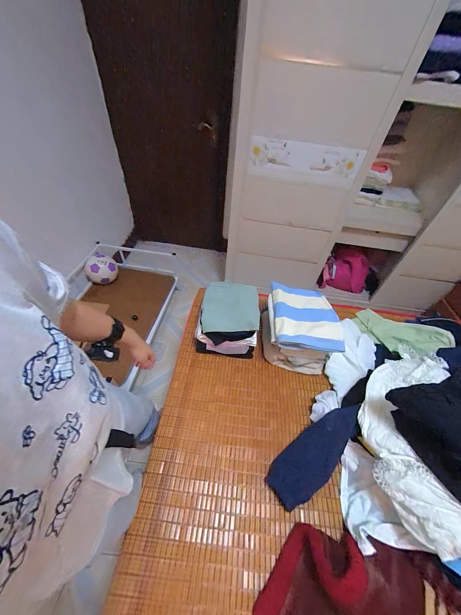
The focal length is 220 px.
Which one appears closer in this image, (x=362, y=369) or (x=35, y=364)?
(x=35, y=364)

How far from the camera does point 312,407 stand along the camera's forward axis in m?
0.805

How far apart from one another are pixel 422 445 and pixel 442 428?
2.60 inches

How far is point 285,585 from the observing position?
1.755 ft

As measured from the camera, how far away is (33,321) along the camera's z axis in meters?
0.206

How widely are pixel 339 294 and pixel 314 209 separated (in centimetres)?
96.2

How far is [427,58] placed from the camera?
3.282 ft

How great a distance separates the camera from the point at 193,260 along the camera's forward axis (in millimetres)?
2185

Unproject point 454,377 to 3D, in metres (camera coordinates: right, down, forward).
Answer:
(0.656, 0.205, 0.651)

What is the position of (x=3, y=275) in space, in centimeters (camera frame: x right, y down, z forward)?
(-19.1, -2.7, 18.7)

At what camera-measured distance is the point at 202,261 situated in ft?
7.147

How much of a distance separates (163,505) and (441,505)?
2.233 feet

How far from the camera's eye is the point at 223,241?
86.39 inches

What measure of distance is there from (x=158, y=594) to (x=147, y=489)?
20.2 centimetres

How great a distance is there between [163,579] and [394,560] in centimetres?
56.0

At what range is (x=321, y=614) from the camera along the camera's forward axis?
49.4 centimetres

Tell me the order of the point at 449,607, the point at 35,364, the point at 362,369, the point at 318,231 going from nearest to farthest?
the point at 35,364
the point at 449,607
the point at 362,369
the point at 318,231

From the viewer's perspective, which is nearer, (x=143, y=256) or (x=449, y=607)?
(x=449, y=607)

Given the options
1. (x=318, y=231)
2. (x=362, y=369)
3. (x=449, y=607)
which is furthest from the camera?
(x=318, y=231)

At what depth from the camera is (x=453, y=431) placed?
52.1 centimetres

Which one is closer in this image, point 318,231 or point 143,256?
point 318,231

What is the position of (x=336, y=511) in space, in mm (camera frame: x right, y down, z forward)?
(306, 588, 643)

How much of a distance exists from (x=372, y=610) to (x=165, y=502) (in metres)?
0.525
